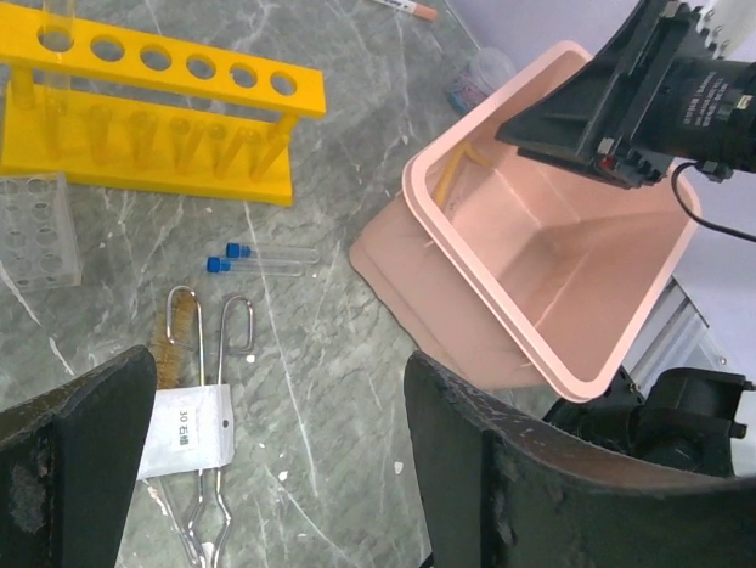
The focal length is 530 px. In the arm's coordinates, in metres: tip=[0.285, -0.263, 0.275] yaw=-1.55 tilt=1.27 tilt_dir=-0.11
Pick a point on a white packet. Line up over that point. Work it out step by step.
White packet: at (189, 444)
Spot straight below the gripper: (147, 434)
Gap right in the picture ≈ 0.027 m
Gap up in the picture ≈ -0.008 m
Picture right, in the arm's axes = (cos(yaw), sin(yaw)) = (cos(-1.55), sin(-1.55)) = (0.021, -1.000)
Picture up, in the arm's axes = (-sin(yaw), cos(yaw)) = (1.000, 0.021)
Move = gap right × picture right + gap up × picture up = 0.027 × (0.021, -1.000) + (-0.008) × (1.000, 0.021) = (-0.007, -0.027) m
Goal = tip + move = (0.285, -0.263) + (-0.007, -0.027) = (0.278, -0.290) m
Distance to move = √((-0.007)² + (-0.027)²) = 0.028 m
Lined up before the move (within 0.02 m)? 0.028 ≥ 0.02, so no
